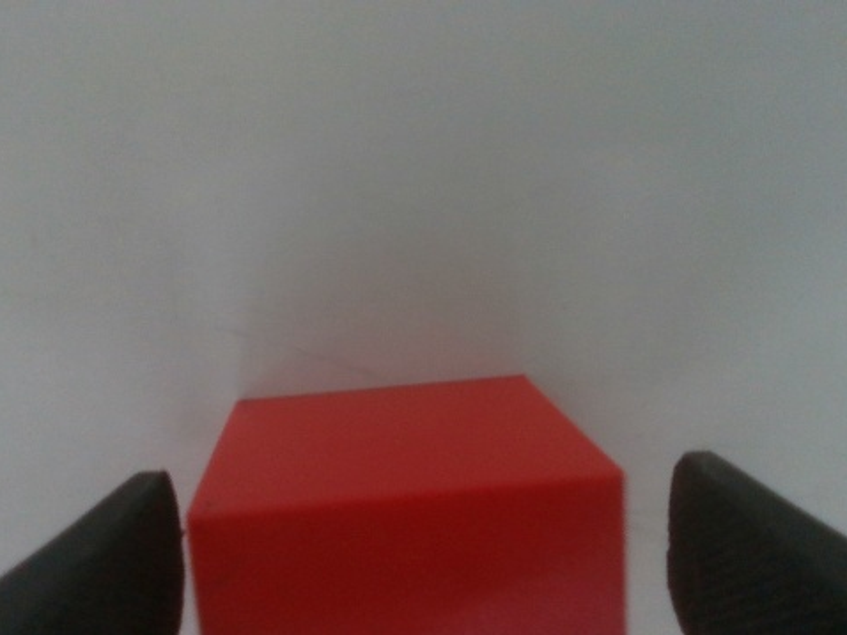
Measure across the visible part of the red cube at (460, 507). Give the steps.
Physical size ≈ 5.6 cm
Edge pixels: (192, 507), (624, 507)
Size in the image = 624 - 192 = 432 px
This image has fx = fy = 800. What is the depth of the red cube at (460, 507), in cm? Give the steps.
Depth = focal length × physical size / size in the image = 800 × 5.6 / 432 = 10.4 cm
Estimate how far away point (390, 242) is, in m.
0.144
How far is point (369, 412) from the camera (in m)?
0.134
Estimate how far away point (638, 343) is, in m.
0.153
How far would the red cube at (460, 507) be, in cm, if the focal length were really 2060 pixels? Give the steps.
Depth = focal length × physical size / size in the image = 2060 × 5.6 / 432 = 26.7 cm
